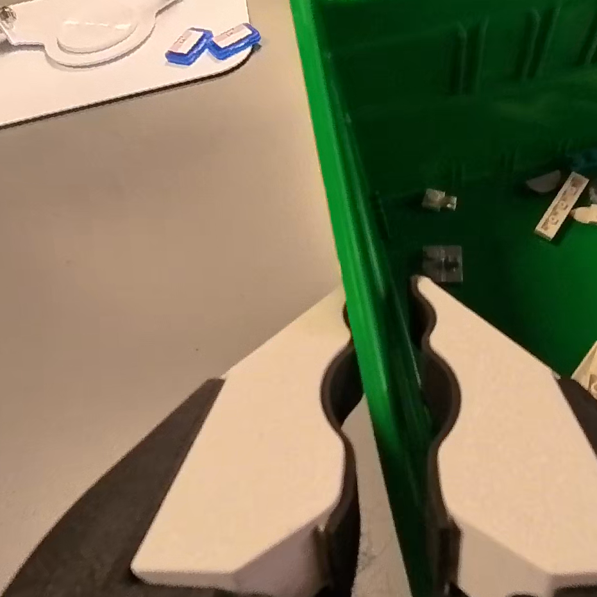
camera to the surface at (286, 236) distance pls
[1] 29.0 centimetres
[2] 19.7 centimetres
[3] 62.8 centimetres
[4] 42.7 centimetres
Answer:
1
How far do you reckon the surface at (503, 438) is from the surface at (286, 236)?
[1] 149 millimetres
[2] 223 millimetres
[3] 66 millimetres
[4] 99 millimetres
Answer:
2
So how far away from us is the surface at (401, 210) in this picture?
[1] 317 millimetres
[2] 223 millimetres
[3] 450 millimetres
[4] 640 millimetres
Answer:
2
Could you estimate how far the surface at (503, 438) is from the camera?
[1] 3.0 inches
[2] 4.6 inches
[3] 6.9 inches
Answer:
1
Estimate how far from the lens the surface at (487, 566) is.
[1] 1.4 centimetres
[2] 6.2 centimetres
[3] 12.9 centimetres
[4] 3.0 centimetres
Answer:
2
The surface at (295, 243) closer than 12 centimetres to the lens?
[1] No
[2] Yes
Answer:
1
